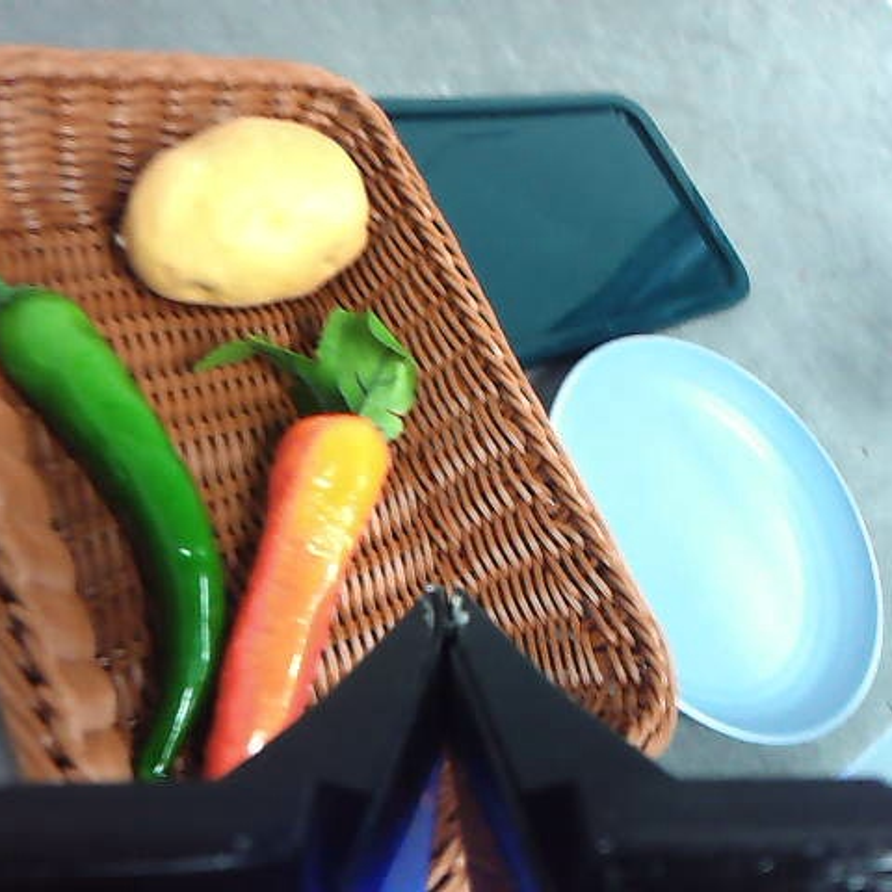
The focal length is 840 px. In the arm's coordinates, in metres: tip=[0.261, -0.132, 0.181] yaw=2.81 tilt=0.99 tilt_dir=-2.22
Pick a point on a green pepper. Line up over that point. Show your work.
Green pepper: pixel (125, 467)
Spot straight below the gripper: (207, 802)
Error right in the image ≈ -0.046 m
Error up in the image ≈ 0.086 m
Image right, in the arm's axes = (cos(yaw), sin(yaw)) = (cos(2.81), sin(2.81)) = (-0.946, 0.326)
Image up, in the arm's axes = (-sin(yaw), cos(yaw)) = (-0.326, -0.946)
Move = error right * image right + error up * image up = -0.046 * (-0.946, 0.326) + 0.086 * (-0.326, -0.946) = (0.015, -0.096) m
New position = tip + move = (0.261, -0.132) + (0.015, -0.096) = (0.276, -0.228) m
Distance to move = sqrt(0.015^2 + (-0.096)^2) = 0.097 m
Lined up already (within 0.02 m)? 0.097 >= 0.02, so no
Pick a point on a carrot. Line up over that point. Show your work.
Carrot: pixel (303, 567)
Spot straight below the gripper: (207, 802)
Error right in the image ≈ 0.011 m
Error up in the image ≈ 0.061 m
Image right, in the arm's axes = (cos(yaw), sin(yaw)) = (cos(2.81), sin(2.81)) = (-0.946, 0.326)
Image up, in the arm's axes = (-sin(yaw), cos(yaw)) = (-0.326, -0.946)
Move = error right * image right + error up * image up = 0.011 * (-0.946, 0.326) + 0.061 * (-0.326, -0.946) = (-0.030, -0.054) m
New position = tip + move = (0.261, -0.132) + (-0.030, -0.054) = (0.231, -0.186) m
Distance to move = sqrt((-0.030)^2 + (-0.054)^2) = 0.062 m
Lined up already (within 0.02 m)? 0.062 >= 0.02, so no
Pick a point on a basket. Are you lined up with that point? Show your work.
Basket: pixel (524, 504)
Spot straight below the gripper: (207, 802)
Error right in the image ≈ 0.093 m
Error up in the image ≈ 0.102 m
Image right, in the arm's axes = (cos(yaw), sin(yaw)) = (cos(2.81), sin(2.81)) = (-0.946, 0.326)
Image up, in the arm's axes = (-sin(yaw), cos(yaw)) = (-0.326, -0.946)
Move = error right * image right + error up * image up = 0.093 * (-0.946, 0.326) + 0.102 * (-0.326, -0.946) = (-0.121, -0.066) m
New position = tip + move = (0.261, -0.132) + (-0.121, -0.066) = (0.140, -0.198) m
Distance to move = sqrt((-0.121)^2 + (-0.066)^2) = 0.138 m
Lined up (within 0.02 m)? 0.138 >= 0.02, so no
